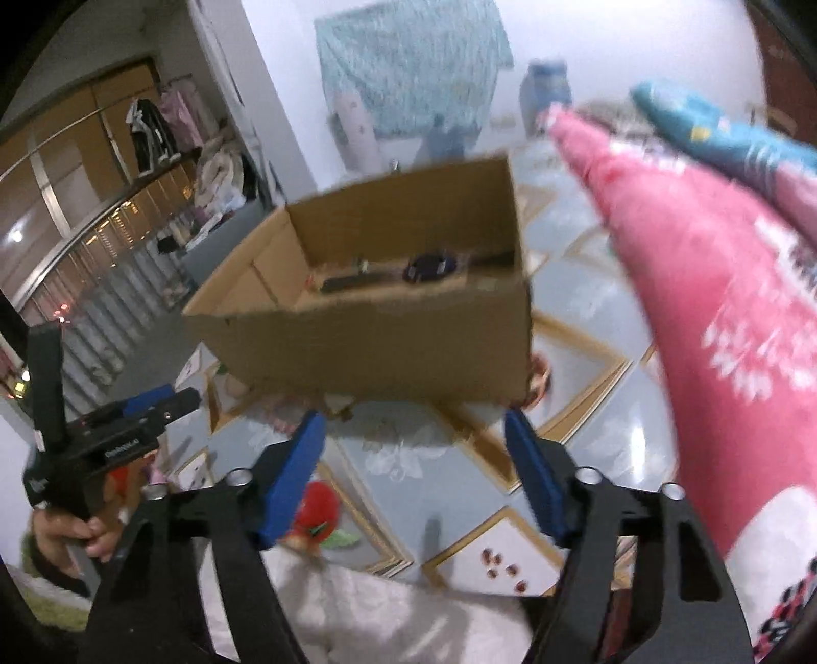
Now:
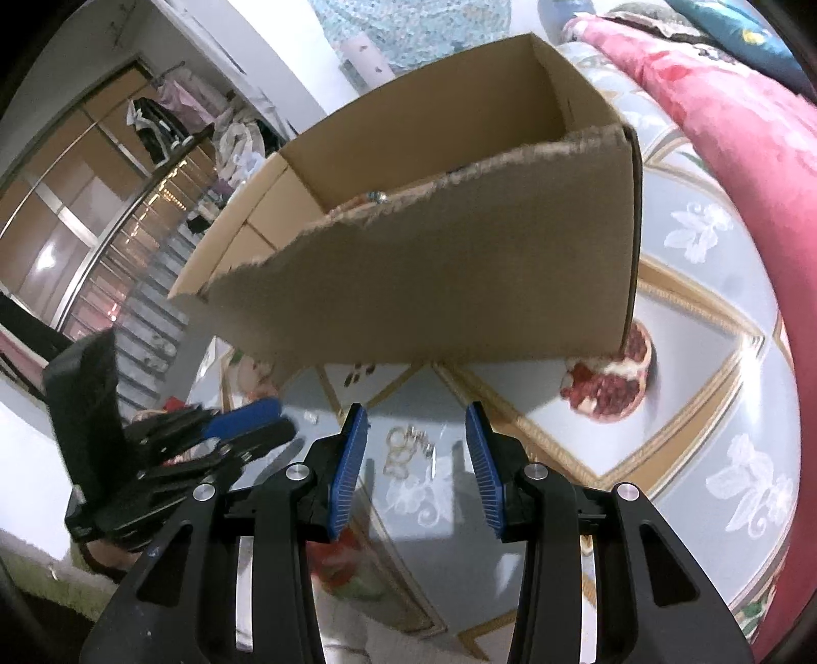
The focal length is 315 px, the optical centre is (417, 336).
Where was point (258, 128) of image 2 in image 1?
[241, 163]
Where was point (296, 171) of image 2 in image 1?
[298, 222]
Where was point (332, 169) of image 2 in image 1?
[328, 228]
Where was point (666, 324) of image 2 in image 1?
[559, 356]
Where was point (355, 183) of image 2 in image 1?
[344, 242]
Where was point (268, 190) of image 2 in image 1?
[276, 233]
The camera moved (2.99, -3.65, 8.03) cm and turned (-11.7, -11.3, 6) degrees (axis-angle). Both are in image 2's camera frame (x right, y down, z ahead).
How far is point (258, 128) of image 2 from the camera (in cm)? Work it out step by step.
Match in image 1: (241, 163)
Lens distortion: too large to triangulate
Depth by eye ~ 153.9 cm
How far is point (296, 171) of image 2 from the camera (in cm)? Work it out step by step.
Match in image 1: (298, 222)
Lens distortion: too large to triangulate
Depth by eye ~ 31.3 cm
